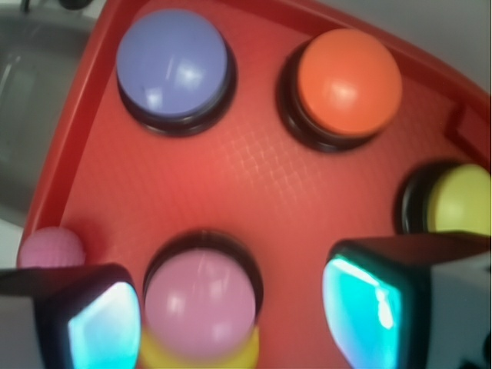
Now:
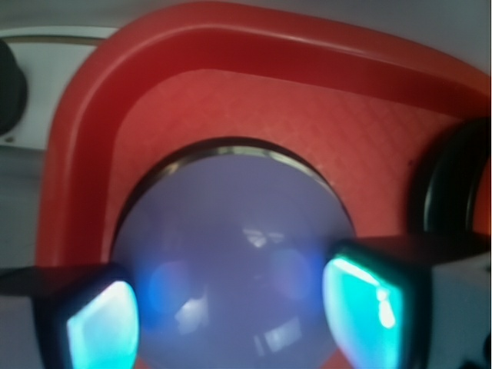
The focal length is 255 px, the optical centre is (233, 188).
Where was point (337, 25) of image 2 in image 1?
out of view
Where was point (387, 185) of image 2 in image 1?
[270, 66]
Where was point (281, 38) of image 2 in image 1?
out of view
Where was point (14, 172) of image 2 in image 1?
[79, 28]
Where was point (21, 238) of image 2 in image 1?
[71, 61]
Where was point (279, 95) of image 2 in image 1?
[220, 12]
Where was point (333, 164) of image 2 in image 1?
[241, 49]
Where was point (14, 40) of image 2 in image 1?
out of view
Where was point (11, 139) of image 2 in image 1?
[82, 12]
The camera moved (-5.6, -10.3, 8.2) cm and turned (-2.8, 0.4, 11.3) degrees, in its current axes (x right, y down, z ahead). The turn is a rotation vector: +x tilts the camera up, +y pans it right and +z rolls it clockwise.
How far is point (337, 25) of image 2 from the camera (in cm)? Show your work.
Match in image 1: out of view, so can't triangulate
Estimated depth ≈ 8.4 cm
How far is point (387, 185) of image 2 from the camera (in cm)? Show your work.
Match in image 1: (270, 66)
Lens distortion: small
Corrected for the turn = (270, 66) rotated by (2.8, -0.4, -11.3) degrees = (243, 46)
Parallax in x = 243 - 387 = -144 px
Pixels from centre = 243 - 233 = 10 px
Depth = (focal length · move right - pixels from centre · move ahead) / parallax = (255 · (-5.6) - 10 · 8.2) / (-144) = (-1428 - 82) / (-144) = -1510 / (-144) = 10.5 cm
